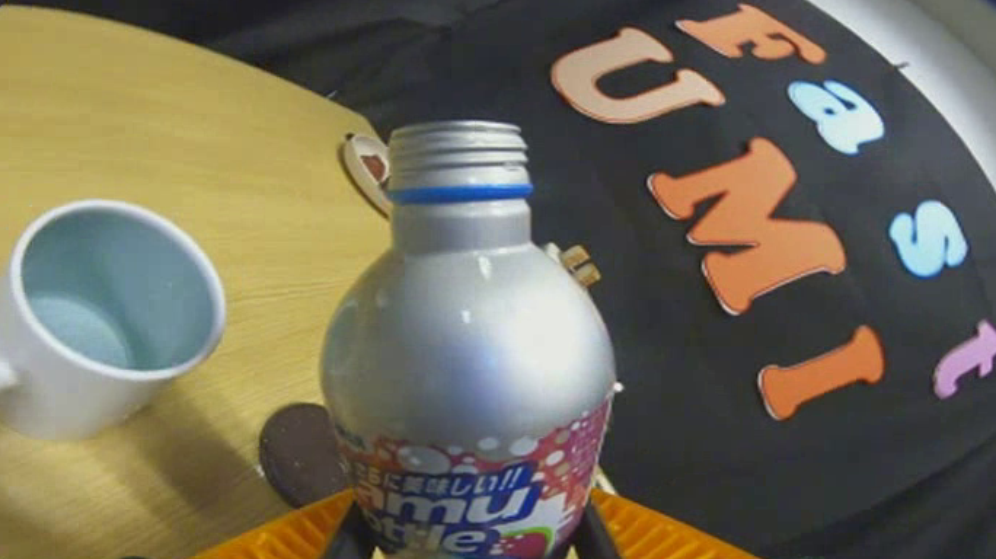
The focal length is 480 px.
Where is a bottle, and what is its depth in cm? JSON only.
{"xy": [468, 350], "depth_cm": 8.6}
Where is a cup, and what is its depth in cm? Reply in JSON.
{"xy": [98, 323], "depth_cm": 18.0}
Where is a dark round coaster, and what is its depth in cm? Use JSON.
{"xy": [299, 459], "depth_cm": 26.9}
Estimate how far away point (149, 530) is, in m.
0.162
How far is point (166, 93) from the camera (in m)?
0.310
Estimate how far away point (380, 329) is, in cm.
9.2
